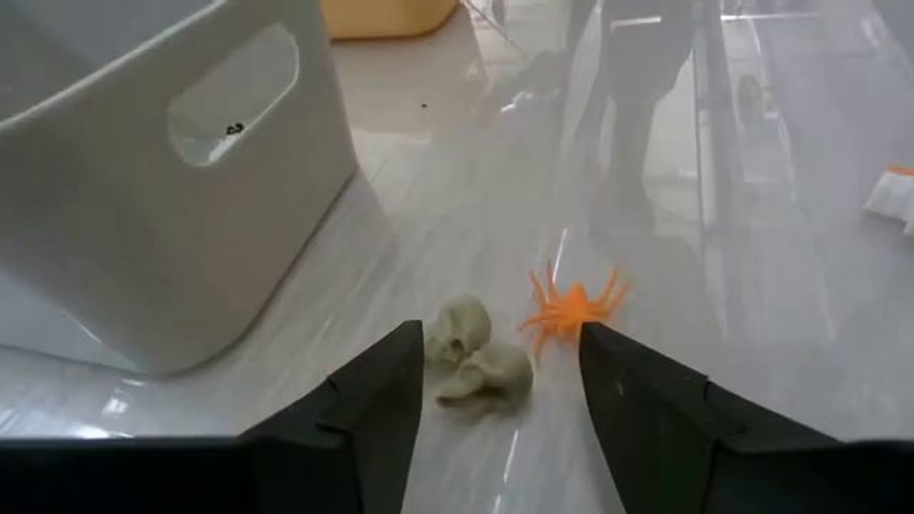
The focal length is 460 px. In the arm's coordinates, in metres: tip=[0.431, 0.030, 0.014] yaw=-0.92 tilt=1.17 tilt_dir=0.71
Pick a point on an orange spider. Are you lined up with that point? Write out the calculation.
Orange spider: at (569, 311)
Where the gripper would land if lowered straight down: (506, 364)
Error right in the image ≈ 0.018 m
Error up in the image ≈ 0.019 m
Image right, in the arm's axes = (cos(yaw), sin(yaw)) = (cos(-0.92), sin(-0.92)) = (0.606, -0.796)
Image up, in the arm's axes = (-sin(yaw), cos(yaw)) = (0.796, 0.606)
Move = error right × image right + error up × image up = 0.018 × (0.606, -0.796) + 0.019 × (0.796, 0.606) = (0.026, -0.003) m
New position = tip + move = (0.431, 0.030) + (0.026, -0.003) = (0.457, 0.027) m
Distance to move = √(0.026² + (-0.003)²) = 0.026 m
Lined up (within 0.02 m)? 0.026 ≥ 0.02, so no
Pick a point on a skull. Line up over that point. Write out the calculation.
Skull: at (459, 334)
Where the gripper would land if lowered straight down: (506, 364)
Error right in the image ≈ -0.012 m
Error up in the image ≈ 0.008 m
Image right, in the arm's axes = (cos(yaw), sin(yaw)) = (cos(-0.92), sin(-0.92)) = (0.606, -0.796)
Image up, in the arm's axes = (-sin(yaw), cos(yaw)) = (0.796, 0.606)
Move = error right × image right + error up × image up = -0.012 × (0.606, -0.796) + 0.008 × (0.796, 0.606) = (-0.001, 0.014) m
New position = tip + move = (0.431, 0.030) + (-0.001, 0.014) = (0.430, 0.044) m
Distance to move = √((-0.001)² + 0.014²) = 0.014 m
Lined up already (within 0.02 m)? 0.014 < 0.02, so yes
